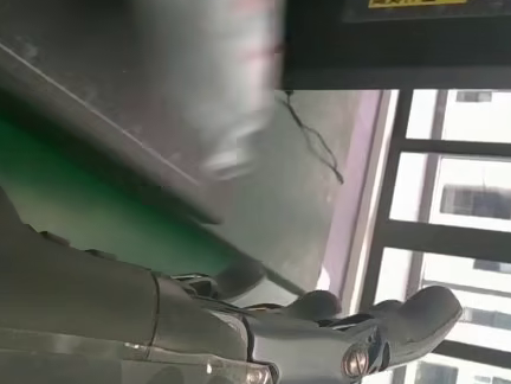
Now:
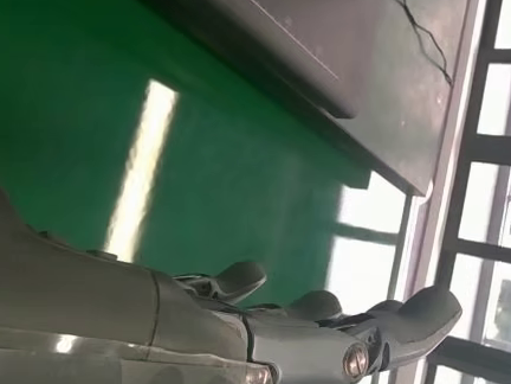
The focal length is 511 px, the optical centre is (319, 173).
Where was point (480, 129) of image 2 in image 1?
[393, 215]
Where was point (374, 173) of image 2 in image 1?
hidden
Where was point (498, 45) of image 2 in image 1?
[409, 135]
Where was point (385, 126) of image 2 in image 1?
[267, 226]
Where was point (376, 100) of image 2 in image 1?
[257, 201]
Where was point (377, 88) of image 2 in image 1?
[258, 189]
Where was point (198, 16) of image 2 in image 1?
[32, 124]
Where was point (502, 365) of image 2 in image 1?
out of view
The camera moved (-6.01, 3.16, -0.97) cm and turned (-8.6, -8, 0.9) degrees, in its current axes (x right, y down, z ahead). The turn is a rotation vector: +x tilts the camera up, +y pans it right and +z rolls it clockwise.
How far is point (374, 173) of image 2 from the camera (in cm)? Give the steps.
Match in image 1: hidden, so can't triangulate
Depth by eye ~ 74.8 cm
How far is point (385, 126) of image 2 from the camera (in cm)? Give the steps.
Match in image 1: (267, 226)
Lens distortion: small
Corrected for the turn = (267, 226) rotated by (8.6, 8, -0.9) degrees = (339, 149)
Disparity in x = 339 - 385 = -46 px
Pixels from centre = 339 - 319 = 20 px
Depth = (focal length * move right - pixels from centre * move ahead) / disparity = (511 * (-6.01) - 20 * (-0.97)) / (-46) = (-3071.11 - (-19.4)) / (-46) = -3051.71 / (-46) = 66.3 cm
